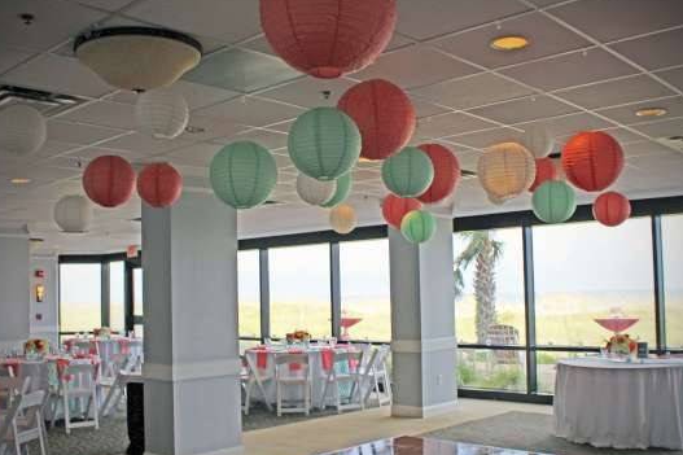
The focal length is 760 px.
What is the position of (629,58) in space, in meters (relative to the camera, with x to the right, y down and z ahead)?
(1.65, -0.96, 4.43)

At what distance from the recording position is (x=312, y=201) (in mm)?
5288

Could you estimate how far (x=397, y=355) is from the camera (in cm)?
1021

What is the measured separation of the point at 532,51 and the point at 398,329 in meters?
6.50

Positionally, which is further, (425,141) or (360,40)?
(425,141)

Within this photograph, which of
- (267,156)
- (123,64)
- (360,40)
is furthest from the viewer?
(267,156)

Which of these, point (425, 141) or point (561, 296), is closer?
point (425, 141)

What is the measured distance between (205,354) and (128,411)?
3.51 feet

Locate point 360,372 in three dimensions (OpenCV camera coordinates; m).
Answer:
(0.28, 2.11, 11.07)

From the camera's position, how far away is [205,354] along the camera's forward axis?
287 inches

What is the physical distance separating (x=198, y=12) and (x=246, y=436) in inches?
238

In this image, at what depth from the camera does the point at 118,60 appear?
11.5ft

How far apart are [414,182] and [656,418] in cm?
457

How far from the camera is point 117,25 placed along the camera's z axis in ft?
11.8

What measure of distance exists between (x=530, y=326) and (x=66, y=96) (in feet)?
27.3

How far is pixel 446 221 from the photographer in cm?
1080

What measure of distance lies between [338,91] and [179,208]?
2776 millimetres

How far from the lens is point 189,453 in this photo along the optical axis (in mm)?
6970

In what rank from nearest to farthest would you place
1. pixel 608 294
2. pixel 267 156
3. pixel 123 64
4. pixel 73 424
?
pixel 123 64 → pixel 267 156 → pixel 73 424 → pixel 608 294

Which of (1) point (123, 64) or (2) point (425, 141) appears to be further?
(2) point (425, 141)

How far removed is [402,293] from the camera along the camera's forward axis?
10.3 m

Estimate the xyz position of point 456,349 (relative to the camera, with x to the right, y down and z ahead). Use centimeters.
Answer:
(173, 183, 1145)

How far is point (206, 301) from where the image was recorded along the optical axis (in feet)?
24.1
